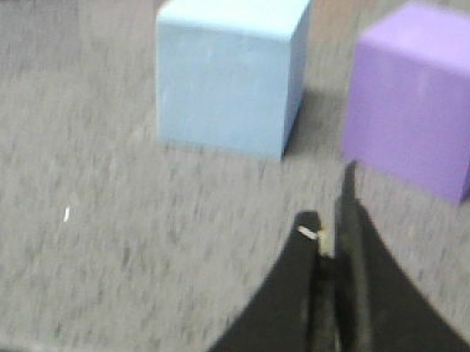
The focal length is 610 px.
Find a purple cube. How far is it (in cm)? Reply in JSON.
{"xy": [437, 68], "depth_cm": 24.5}
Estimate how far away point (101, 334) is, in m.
0.19
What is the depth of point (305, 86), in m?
0.35
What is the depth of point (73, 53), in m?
0.35
